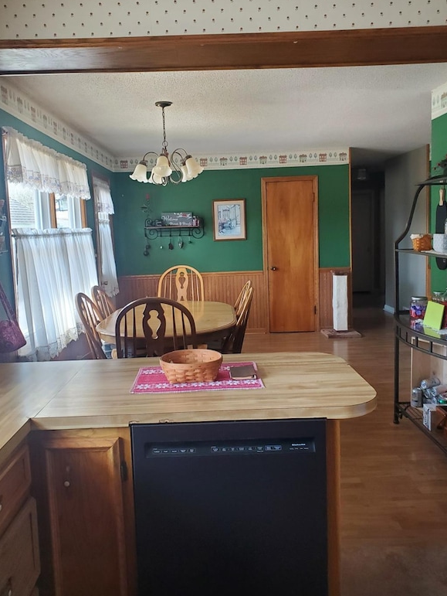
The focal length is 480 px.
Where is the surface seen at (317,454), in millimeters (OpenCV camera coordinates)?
(266, 443, 1367)

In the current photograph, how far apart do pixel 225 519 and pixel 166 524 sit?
0.17 metres

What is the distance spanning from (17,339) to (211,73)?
6.54 ft

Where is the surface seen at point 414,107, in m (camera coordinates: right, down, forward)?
(1.60, -1.59, 3.98)

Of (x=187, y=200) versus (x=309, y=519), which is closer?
(x=309, y=519)

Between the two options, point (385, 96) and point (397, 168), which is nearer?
point (385, 96)

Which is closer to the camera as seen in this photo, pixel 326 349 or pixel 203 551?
pixel 203 551

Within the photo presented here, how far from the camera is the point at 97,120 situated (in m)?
4.13

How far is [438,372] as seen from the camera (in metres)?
3.19

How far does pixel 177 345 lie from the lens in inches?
110

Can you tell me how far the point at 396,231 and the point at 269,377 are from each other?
5.89 metres

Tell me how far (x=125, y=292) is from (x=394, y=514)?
475 centimetres

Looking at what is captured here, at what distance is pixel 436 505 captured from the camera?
232 cm

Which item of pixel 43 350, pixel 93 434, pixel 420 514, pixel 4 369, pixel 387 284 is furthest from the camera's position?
pixel 387 284

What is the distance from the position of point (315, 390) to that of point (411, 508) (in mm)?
1218

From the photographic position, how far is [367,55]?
1597mm

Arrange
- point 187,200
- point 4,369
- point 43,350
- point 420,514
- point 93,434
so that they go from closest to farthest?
1. point 93,434
2. point 4,369
3. point 420,514
4. point 43,350
5. point 187,200

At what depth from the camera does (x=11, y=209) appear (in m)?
3.06

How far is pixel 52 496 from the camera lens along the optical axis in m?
1.40

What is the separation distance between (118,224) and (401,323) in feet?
14.2

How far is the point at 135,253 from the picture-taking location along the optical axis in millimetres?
6342

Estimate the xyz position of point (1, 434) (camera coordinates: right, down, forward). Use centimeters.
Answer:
(-58, 36, 126)

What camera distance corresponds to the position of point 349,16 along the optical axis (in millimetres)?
1449
